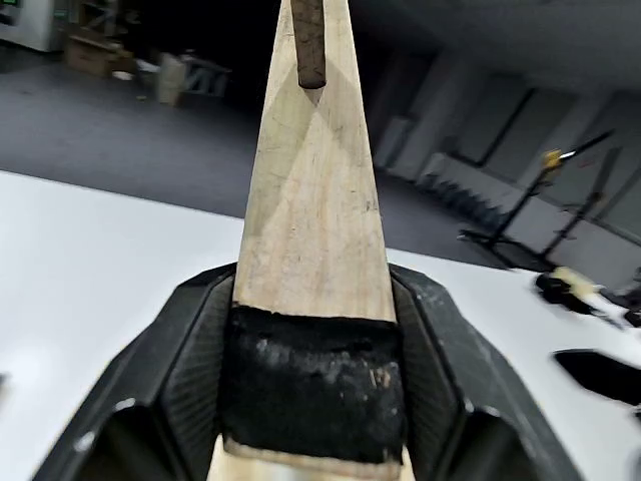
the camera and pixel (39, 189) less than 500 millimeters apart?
Yes.

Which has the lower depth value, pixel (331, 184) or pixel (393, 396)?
Pixel (393, 396).

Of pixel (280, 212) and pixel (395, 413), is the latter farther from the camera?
No.

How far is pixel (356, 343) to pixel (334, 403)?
About 14 millimeters.

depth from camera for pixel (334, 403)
About 66 millimeters.

